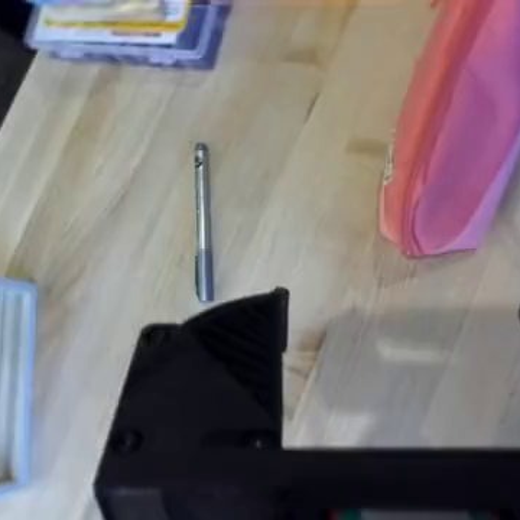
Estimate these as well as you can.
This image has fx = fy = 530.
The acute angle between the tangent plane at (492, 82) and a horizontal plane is 48°.
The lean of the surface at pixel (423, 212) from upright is 21°.
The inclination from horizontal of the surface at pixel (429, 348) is 0°.
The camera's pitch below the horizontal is 68°.
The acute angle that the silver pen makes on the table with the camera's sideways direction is 87°.
